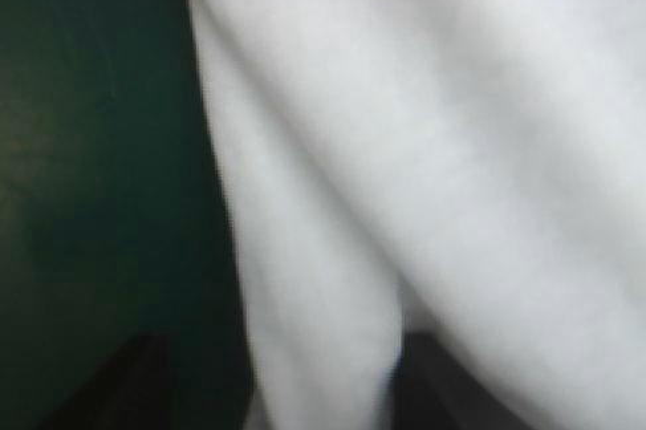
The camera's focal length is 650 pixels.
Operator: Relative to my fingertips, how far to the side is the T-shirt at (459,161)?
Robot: 0.025 meters right, approximately.
